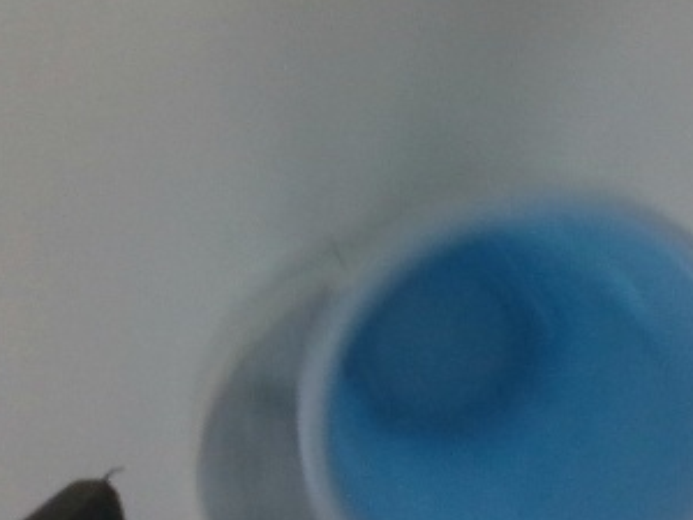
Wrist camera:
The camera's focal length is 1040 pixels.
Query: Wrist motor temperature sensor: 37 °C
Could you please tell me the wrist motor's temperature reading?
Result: The wrist motor temperature reading is 37 °C.
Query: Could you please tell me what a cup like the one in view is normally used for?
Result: Holding drinks.
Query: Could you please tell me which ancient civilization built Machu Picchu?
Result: Machu Picchu was built by the Inca civilization.
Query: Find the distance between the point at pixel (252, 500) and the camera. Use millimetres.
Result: 230 millimeters.
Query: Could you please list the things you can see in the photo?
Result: I can see a cup with a blue inside, a pale surface, a greyish rounded shape beside the cup, and a dark object at the bottom left edge.
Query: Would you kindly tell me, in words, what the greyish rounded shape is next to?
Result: The greyish rounded shape is next to the left side of the cup.
